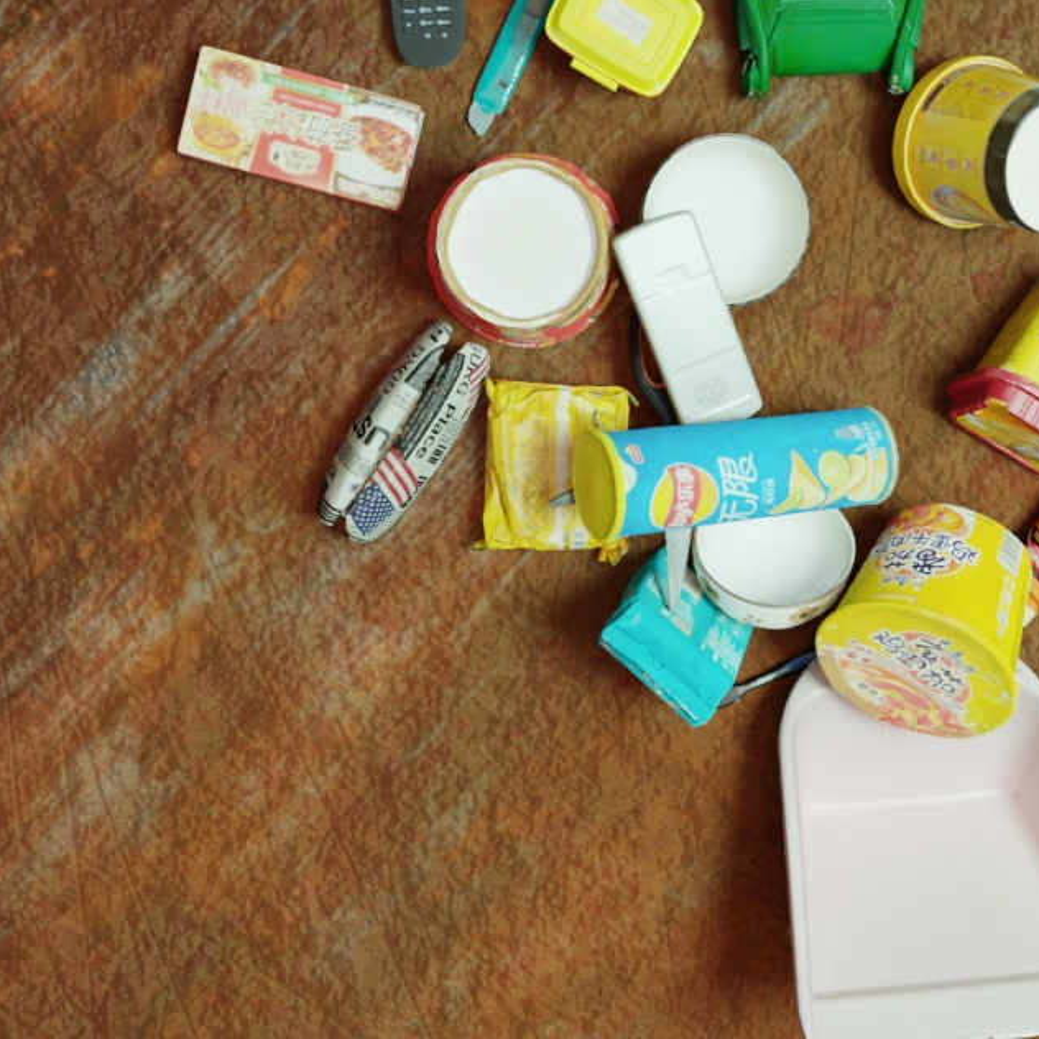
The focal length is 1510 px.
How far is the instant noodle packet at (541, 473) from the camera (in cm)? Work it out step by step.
Edge pixels: (553, 384), (553, 551)
True size across the view ~ 11.7 cm
Size in pixels = 551 - 384 = 167 px
Depth = focal length * true size / size in pixels = 1510 * 11.7 / 167 = 105.8 cm
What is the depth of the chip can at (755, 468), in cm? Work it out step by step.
Edge pixels: (571, 488), (899, 459)
True size across the view ~ 21.7 cm
Size in pixels = sqrt((899 - 571)**2 + (488 - 459)**2) = 329 px
Depth = focal length * true size / size in pixels = 1510 * 21.7 / 329 = 99.6 cm
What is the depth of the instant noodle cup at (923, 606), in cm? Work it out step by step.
Edge pixels: (936, 502), (936, 736)
True size across the view ~ 15.9 cm
Size in pixels = 736 - 502 = 234 px
Depth = focal length * true size / size in pixels = 1510 * 15.9 / 234 = 102.6 cm
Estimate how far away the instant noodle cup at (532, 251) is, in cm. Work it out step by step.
Edge pixels: (521, 153), (521, 348)
True size across the view ~ 13.1 cm
Size in pixels = 348 - 153 = 195 px
Depth = focal length * true size / size in pixels = 1510 * 13.1 / 195 = 101.4 cm
